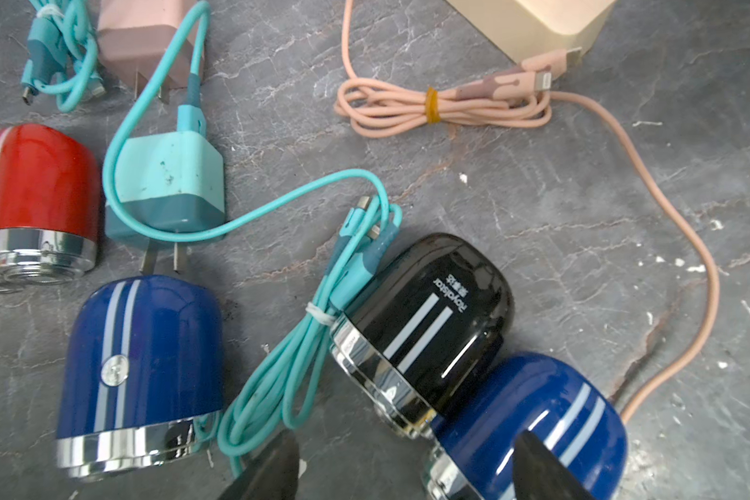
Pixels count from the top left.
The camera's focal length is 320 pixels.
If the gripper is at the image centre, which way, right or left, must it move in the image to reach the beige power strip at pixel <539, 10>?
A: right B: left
A

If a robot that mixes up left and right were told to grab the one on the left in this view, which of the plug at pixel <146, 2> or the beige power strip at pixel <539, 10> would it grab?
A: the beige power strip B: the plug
A

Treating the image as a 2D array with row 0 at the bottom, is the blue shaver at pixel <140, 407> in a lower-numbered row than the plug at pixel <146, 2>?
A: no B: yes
B

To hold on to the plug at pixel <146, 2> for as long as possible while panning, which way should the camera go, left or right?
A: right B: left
B

